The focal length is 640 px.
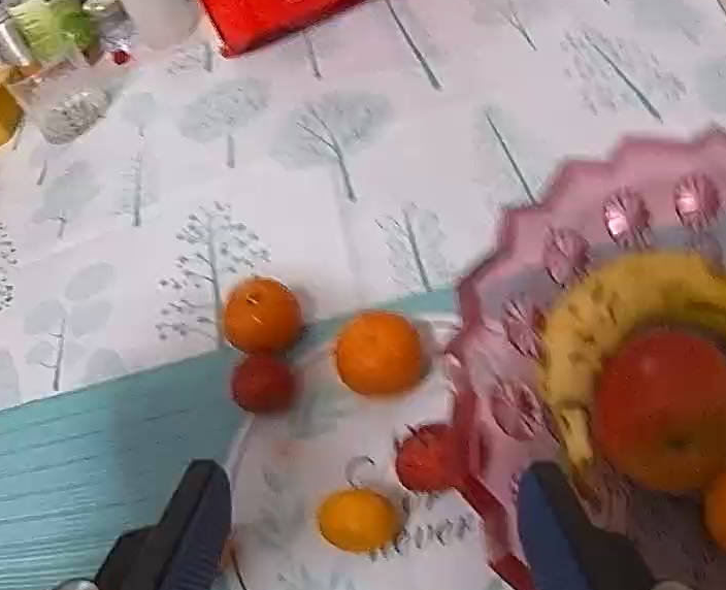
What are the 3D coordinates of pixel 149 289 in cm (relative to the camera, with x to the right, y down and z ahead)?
(-14.8, -0.4, 41.9)

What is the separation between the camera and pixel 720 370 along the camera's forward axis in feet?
0.754

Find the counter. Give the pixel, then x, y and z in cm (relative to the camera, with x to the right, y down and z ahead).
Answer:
(328, 136), at (-2.6, -11.9, 46.3)

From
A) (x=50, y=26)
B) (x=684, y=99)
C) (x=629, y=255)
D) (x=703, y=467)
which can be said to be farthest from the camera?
(x=50, y=26)

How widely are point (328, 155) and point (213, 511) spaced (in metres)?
0.374

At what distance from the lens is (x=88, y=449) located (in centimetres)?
35.6

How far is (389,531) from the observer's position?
27.2cm

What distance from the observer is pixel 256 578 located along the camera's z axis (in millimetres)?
290

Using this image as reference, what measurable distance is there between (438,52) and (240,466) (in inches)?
14.27

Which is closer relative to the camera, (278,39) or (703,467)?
(703,467)

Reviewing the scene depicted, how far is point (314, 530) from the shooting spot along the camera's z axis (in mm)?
298

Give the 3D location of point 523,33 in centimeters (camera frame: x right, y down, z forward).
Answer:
(13.4, -22.1, 48.7)

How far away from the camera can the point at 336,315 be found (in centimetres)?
36.9

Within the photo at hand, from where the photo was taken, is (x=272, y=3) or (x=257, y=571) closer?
(x=257, y=571)

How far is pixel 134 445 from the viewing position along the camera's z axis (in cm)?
35.0

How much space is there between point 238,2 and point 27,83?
0.216 meters

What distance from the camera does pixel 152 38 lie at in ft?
2.029

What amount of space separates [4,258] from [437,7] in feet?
1.475
